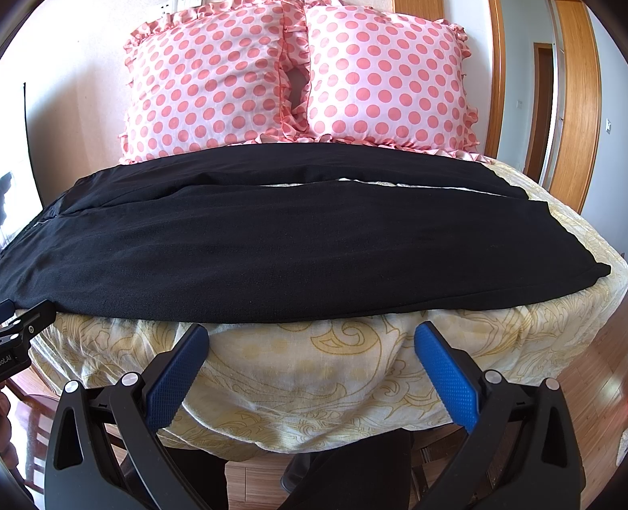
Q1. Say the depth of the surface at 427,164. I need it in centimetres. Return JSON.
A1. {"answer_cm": 32.5}

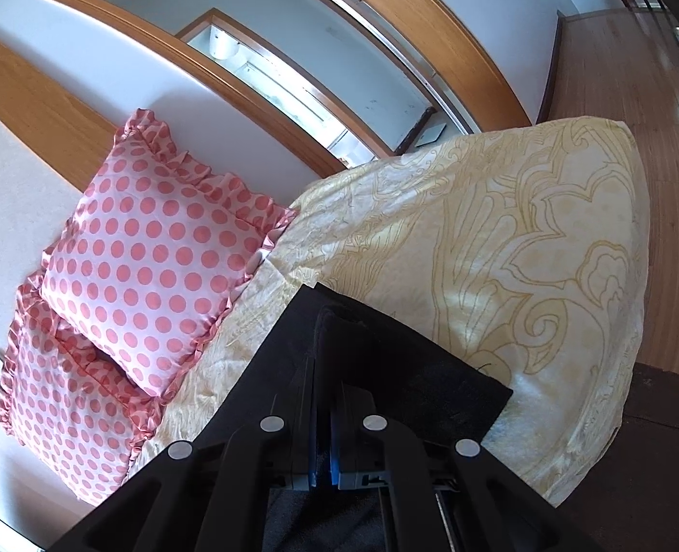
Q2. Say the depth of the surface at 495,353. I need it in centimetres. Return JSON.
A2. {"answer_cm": 10.7}

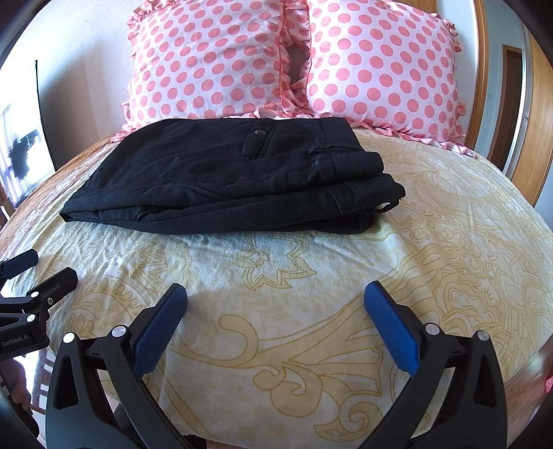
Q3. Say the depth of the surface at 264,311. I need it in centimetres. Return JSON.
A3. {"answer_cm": 10.2}

